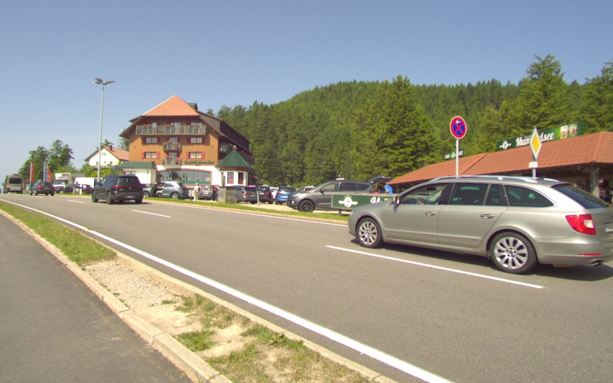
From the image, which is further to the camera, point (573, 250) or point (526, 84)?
point (526, 84)

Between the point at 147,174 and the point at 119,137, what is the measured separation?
30.0ft

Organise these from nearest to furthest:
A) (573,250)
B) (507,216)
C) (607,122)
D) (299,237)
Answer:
(573,250), (507,216), (299,237), (607,122)

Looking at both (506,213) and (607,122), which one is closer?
(506,213)

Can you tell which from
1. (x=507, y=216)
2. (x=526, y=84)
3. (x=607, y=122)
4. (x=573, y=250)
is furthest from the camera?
(x=607, y=122)

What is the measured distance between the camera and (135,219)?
13900 millimetres

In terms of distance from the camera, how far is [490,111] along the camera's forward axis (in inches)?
2722

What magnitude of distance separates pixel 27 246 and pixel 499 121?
73474mm

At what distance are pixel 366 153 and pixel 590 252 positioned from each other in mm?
60264

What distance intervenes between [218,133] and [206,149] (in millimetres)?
3935

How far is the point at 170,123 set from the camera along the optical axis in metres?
76.6

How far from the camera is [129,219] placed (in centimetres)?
1386

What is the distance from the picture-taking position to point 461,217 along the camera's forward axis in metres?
7.02

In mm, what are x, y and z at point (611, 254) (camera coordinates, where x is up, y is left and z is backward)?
(-778, -3897, -5585)

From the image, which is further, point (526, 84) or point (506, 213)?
point (526, 84)

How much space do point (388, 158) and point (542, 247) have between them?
5833 centimetres

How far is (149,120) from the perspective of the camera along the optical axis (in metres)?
76.7

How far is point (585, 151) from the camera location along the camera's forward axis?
27.6 metres

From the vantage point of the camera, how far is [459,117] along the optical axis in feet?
37.4

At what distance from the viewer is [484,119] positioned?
2701 inches

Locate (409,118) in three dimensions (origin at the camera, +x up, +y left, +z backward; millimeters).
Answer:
(11406, -16305, -65377)

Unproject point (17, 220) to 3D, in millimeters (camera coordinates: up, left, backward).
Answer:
(-923, 9297, -12192)

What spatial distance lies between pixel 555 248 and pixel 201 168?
74.3 meters
